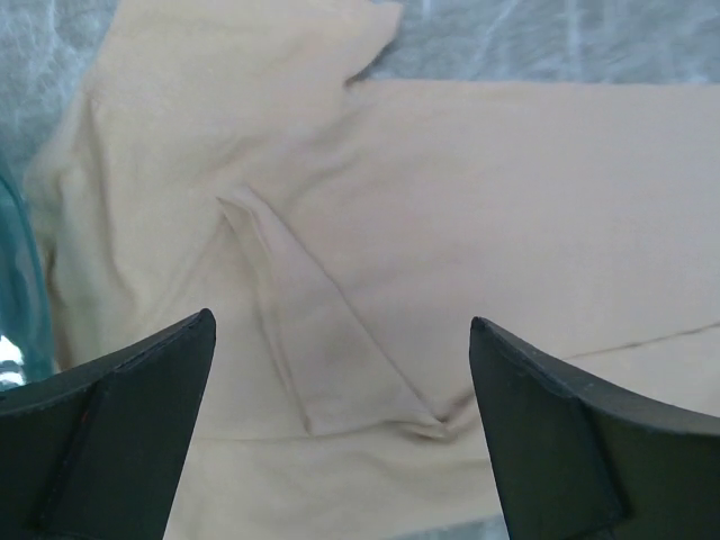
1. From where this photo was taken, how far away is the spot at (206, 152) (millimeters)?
300 millimeters
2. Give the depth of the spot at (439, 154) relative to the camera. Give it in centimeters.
34.9 centimeters
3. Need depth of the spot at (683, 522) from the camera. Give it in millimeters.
55 millimeters
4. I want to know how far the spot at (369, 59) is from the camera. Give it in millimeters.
340 millimeters
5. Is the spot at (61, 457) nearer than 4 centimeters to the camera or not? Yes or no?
no
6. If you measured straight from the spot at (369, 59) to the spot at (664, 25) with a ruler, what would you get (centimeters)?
31.9 centimeters
